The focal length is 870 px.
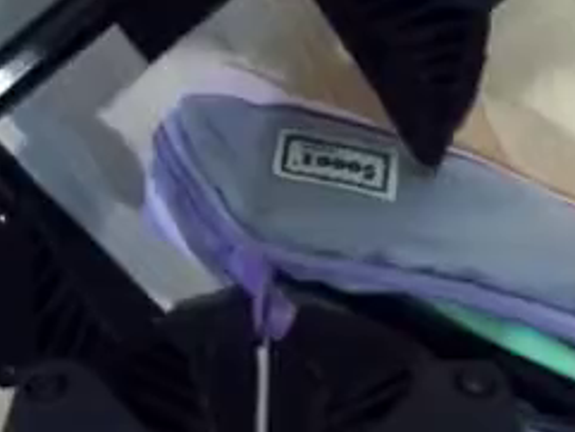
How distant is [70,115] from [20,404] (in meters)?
0.193

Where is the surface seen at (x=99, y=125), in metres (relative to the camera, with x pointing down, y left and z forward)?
(-0.035, 0.072, 0.334)

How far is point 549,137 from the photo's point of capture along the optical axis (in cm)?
33.6

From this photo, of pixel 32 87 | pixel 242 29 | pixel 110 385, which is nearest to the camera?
pixel 110 385

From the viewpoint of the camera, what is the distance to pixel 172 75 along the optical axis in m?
0.330

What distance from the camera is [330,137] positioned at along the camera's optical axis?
288mm

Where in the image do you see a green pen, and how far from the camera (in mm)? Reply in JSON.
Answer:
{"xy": [557, 359], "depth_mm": 234}

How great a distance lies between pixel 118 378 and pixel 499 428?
0.231 ft

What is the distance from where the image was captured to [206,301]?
0.621 ft

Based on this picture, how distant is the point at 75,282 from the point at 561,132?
0.196m

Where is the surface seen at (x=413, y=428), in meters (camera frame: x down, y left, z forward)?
(0.036, -0.021, 0.146)

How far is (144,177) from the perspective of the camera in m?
0.339

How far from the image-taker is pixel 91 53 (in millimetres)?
328

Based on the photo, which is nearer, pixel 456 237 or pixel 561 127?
pixel 456 237

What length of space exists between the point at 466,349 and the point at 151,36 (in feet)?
0.378

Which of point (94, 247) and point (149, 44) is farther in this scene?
point (94, 247)

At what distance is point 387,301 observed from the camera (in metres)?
0.238

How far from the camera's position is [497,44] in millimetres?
328
